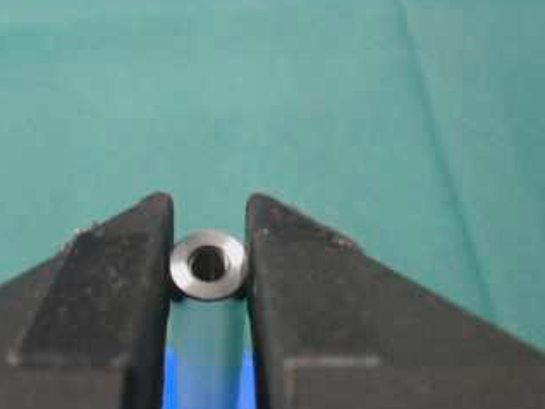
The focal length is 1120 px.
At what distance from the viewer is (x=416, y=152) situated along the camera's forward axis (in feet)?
1.036

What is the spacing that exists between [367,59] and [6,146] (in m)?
0.109

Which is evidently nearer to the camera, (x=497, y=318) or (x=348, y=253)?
(x=348, y=253)

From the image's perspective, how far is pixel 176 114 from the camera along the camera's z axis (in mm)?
318

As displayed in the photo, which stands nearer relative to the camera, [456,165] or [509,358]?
[509,358]

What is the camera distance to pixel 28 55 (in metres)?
0.327

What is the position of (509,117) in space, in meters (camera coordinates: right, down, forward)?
(0.068, -0.025, 0.325)

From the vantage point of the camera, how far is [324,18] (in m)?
0.343

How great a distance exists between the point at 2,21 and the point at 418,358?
0.862ft

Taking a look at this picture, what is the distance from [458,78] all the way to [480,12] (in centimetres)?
2.8

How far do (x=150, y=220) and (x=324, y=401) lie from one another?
51 mm

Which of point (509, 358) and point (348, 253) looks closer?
point (509, 358)

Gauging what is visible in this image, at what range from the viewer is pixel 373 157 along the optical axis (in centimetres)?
31.4

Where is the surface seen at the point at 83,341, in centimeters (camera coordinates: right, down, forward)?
(-1.7, 1.2, 10.1)

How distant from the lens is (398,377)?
95 mm

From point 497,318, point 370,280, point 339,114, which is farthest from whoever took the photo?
point 339,114

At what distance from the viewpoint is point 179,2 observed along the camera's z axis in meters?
0.343

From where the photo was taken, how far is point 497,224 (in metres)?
0.304

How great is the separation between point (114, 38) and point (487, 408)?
0.260m

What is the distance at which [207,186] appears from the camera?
305 mm

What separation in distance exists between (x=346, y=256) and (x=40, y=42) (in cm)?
22.6

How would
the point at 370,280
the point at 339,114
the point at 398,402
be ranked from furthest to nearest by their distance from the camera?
the point at 339,114, the point at 370,280, the point at 398,402

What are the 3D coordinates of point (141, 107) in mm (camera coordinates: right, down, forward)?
(-37, -28, 319)
